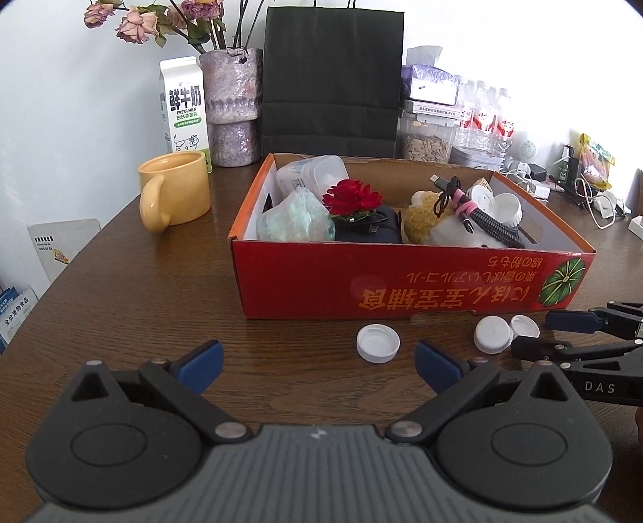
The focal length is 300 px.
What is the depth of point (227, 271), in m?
0.274
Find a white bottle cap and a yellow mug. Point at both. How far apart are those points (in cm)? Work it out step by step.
White bottle cap: pixel (378, 342), depth ~ 19.7 cm
Yellow mug: pixel (175, 188), depth ~ 32.1 cm
Offset across the image ~ 25.7 cm
Depth offset = 32.1 - 19.7 = 12.4 cm
Total distance = sqrt(offset across the image**2 + depth offset**2) = sqrt(25.7**2 + 12.4**2) = 28.5 cm
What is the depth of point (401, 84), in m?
0.464
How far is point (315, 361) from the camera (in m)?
0.195
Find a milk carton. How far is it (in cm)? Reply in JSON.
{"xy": [181, 77], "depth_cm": 39.5}
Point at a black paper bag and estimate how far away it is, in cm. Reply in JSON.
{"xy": [331, 64], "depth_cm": 44.4}
